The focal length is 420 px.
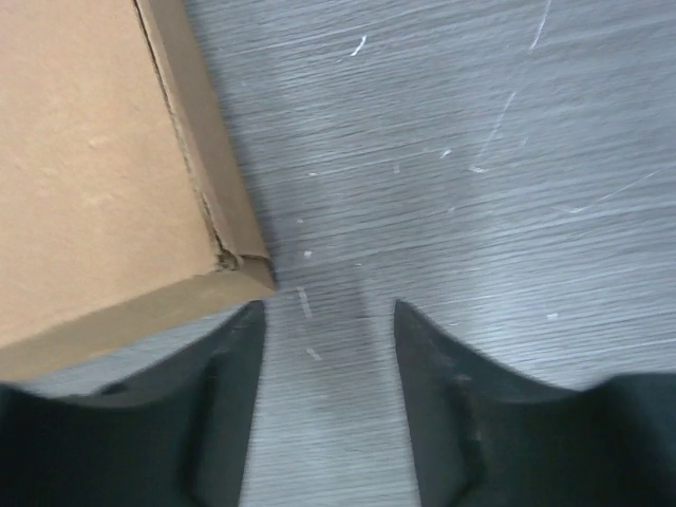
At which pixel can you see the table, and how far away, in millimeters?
(475, 158), 208 millimeters

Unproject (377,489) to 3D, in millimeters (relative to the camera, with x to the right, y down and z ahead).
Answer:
(23, 116, 206)

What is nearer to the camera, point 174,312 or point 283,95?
point 174,312

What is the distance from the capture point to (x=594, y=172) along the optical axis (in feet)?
0.664

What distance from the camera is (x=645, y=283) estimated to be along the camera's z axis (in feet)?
0.650

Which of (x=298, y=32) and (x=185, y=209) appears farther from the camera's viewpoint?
(x=298, y=32)

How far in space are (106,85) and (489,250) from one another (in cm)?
18.5

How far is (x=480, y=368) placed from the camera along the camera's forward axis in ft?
0.281

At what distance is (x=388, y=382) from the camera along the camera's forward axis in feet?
0.682

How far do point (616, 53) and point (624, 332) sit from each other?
0.138m

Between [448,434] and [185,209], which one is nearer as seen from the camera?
[448,434]

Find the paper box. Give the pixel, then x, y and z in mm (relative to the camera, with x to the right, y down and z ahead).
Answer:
(94, 158), at (-93, -39, 161)

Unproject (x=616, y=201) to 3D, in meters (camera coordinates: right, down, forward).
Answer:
(0.139, -0.028, 0.201)

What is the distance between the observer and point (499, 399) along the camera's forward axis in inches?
2.39

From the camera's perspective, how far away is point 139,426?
52 mm

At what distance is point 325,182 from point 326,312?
67mm

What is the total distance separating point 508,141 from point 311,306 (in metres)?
0.130

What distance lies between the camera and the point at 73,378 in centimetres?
22.4

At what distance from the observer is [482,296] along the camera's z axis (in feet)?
0.673
